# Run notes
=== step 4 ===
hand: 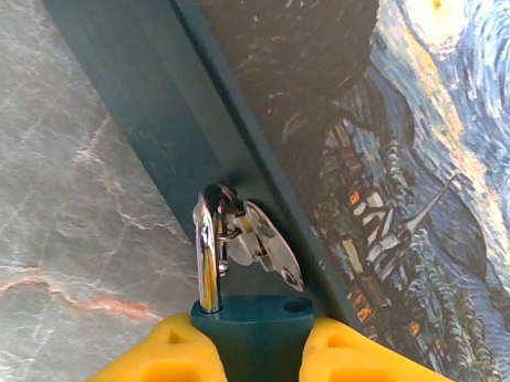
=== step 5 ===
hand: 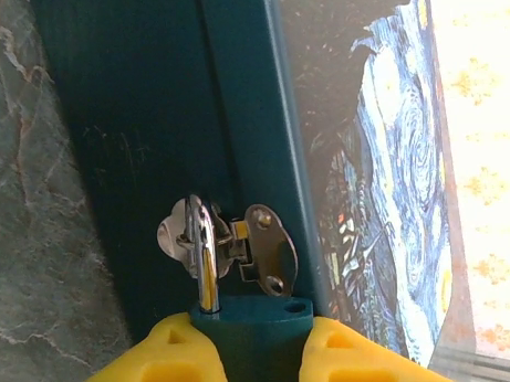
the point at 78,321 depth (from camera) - 13.2 centimetres
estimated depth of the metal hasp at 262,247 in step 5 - 9.4 centimetres
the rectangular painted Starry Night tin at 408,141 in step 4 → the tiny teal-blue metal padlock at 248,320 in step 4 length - 5.6 centimetres
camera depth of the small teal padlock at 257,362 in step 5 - 8.2 centimetres
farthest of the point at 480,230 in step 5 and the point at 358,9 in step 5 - the point at 480,230 in step 5
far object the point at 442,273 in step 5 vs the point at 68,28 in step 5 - the point at 442,273 in step 5
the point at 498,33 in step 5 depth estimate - 45.4 centimetres
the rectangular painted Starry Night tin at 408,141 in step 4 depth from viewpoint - 10.1 centimetres
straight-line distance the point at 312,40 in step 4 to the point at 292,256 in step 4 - 4.5 centimetres
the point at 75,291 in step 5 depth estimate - 13.1 centimetres
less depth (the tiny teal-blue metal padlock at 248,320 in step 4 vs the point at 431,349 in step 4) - the tiny teal-blue metal padlock at 248,320 in step 4
